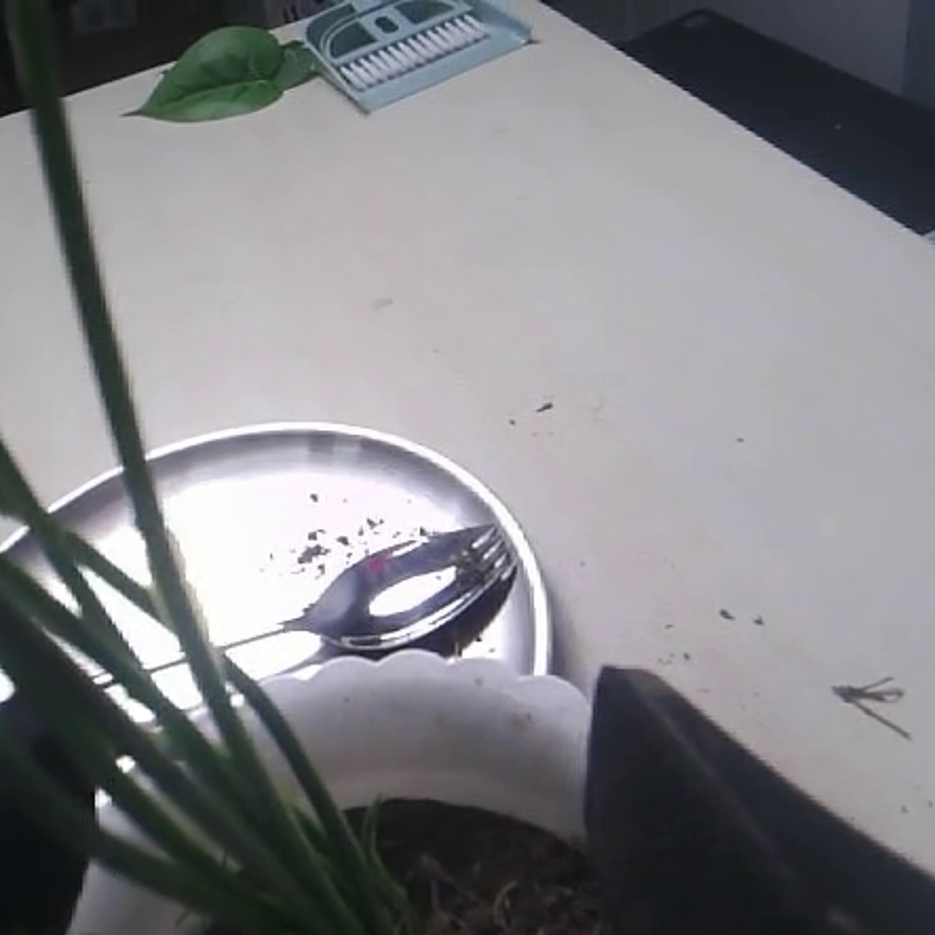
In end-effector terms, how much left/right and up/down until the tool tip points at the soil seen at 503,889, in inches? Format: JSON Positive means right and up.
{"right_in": 1.2, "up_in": -2.7}
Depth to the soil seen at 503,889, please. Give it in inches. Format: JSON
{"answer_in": 7.6}
